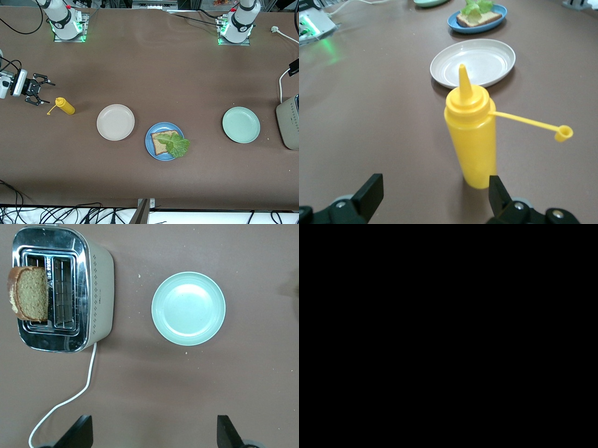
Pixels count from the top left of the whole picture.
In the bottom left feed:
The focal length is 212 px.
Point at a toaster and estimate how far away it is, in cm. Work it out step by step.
Location: (97, 288)
Edge pixels: (63, 227), (63, 352)
Size in the image = 352 - 227 = 125 px
Actual size ≈ 24.4 cm
Depth = focal length * actual size / size in the image = 212 * 24.4 / 125 = 41.4 cm
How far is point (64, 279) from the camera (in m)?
0.437
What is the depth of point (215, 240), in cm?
55.1
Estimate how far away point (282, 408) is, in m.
0.640
